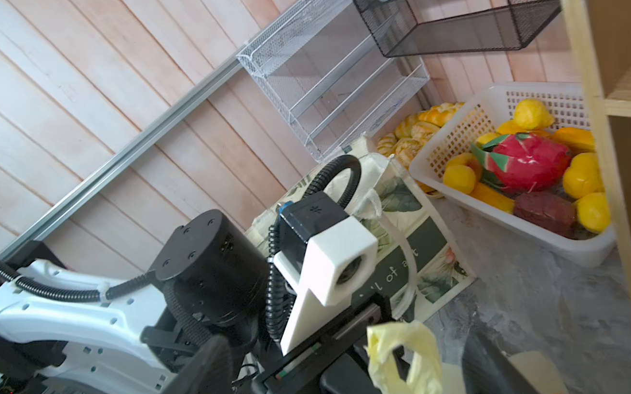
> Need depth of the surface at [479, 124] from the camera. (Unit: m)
Close to 0.634 m.
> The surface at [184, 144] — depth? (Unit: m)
Estimated at 0.724 m.
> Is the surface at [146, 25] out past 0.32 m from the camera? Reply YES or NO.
YES.
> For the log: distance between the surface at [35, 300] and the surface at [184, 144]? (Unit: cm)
It's about 43.3 cm.
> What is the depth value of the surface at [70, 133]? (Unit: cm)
I'd say 65.6 cm.
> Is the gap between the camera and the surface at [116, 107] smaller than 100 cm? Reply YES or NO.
YES.
